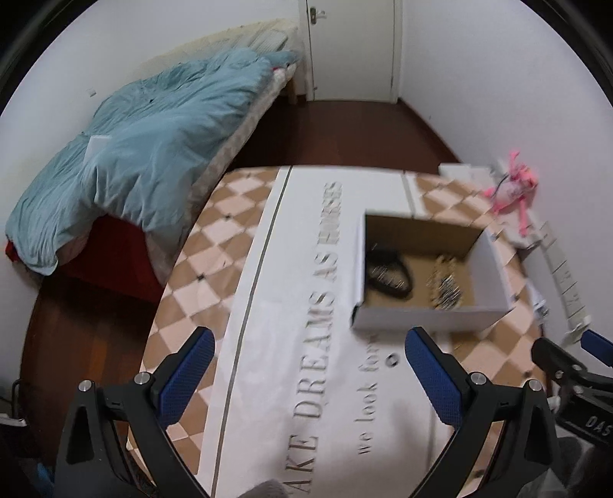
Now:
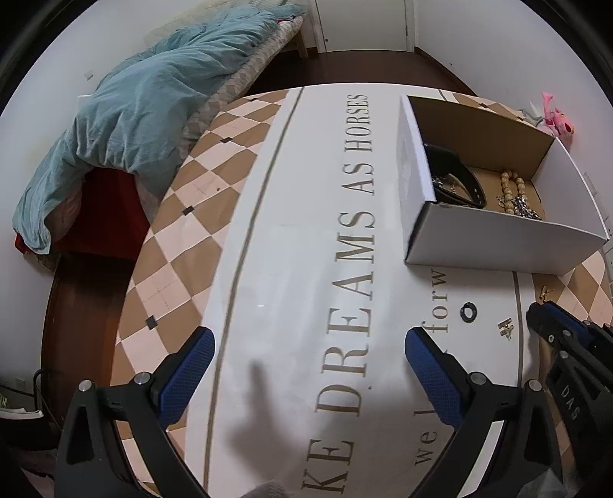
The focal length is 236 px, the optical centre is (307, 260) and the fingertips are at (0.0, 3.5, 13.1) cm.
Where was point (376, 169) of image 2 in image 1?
[339, 259]
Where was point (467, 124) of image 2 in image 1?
[409, 228]
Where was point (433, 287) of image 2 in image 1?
[369, 344]
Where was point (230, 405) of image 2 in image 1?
[237, 416]
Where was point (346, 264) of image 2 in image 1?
[313, 328]
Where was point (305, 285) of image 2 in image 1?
[287, 341]
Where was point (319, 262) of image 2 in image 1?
[296, 327]
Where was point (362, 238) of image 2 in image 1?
[325, 311]
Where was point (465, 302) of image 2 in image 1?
[390, 353]
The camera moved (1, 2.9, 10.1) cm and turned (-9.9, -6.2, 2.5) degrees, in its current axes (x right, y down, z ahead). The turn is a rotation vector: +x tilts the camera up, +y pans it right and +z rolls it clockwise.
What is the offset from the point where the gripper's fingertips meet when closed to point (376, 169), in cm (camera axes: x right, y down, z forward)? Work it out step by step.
Match in image 1: (339, 259)
Lens distortion: too large to triangulate
Estimated depth ~ 20.3 cm
Right of the camera ~ 6.4 cm
Down from the camera ~ -8.5 cm
Offset = (right, down, depth) - fingertips = (6.4, -8.5, 20.3) - (0.0, 3.5, 13.1) = (6.4, -12.0, 7.2) cm
Would closing now pinch that exact spot? no
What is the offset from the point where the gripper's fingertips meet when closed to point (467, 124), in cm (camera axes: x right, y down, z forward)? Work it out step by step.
Match in image 1: (409, 228)
Lens distortion: too large to triangulate
Estimated depth ~ 14.6 cm
Right of the camera ~ 14.2 cm
Down from the camera ~ -12.0 cm
Offset = (right, down, depth) - fingertips = (14.2, -12.0, 14.6) - (0.0, 3.5, 13.1) = (14.2, -15.5, 1.5) cm
Would closing now pinch that exact spot? no
